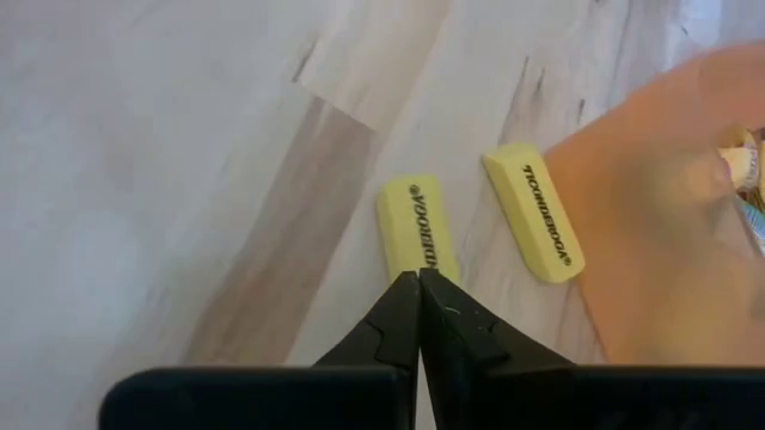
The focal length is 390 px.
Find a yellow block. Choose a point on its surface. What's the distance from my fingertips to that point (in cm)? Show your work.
Where the fingertips would meet: at (420, 286), depth ≈ 11.0 cm
Yellow block: at (540, 225), depth ≈ 15.1 cm
Forward = object depth - fingertip depth = 15.1 - 11.0 = 4.1 cm
Right of the fingertips ≈ 5.1 cm
Down from the fingertips ≈ -1.7 cm
Distance = √(forward² + right² + down²) = √(4.1² + 5.1² + (-1.7)²) = 6.8 cm
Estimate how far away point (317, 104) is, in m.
0.135
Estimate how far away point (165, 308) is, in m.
0.106
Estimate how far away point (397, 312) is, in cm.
7.7
